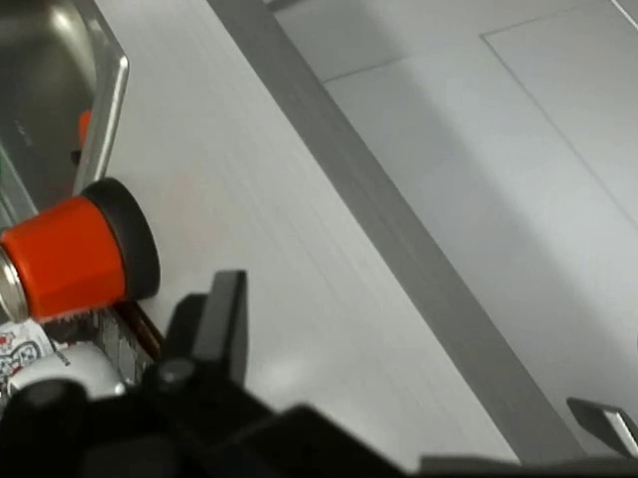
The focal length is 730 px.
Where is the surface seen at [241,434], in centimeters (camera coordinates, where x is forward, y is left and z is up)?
(9.6, 1.0, -2.6)

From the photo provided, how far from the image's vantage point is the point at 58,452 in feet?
0.32

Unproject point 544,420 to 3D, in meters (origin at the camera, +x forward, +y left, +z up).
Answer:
(0.378, -0.115, -0.093)

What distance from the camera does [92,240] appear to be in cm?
62.3

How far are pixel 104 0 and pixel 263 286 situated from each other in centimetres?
24.9

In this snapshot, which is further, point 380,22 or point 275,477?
point 380,22

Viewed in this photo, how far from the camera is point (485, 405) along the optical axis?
37.4 centimetres

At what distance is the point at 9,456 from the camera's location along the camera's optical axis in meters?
0.10

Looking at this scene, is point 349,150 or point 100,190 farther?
point 100,190

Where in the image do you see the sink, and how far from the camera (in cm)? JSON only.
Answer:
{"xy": [6, 73], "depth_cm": 94.8}

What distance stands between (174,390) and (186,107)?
41.8cm

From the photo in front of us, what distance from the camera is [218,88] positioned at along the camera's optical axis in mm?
463

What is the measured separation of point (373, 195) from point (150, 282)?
306mm

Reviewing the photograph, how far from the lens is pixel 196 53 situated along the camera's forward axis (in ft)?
1.53

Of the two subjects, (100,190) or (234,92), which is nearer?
(234,92)

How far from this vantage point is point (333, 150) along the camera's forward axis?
0.42 metres

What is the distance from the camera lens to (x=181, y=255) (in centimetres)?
60.6

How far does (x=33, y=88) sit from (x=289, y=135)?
0.63 m
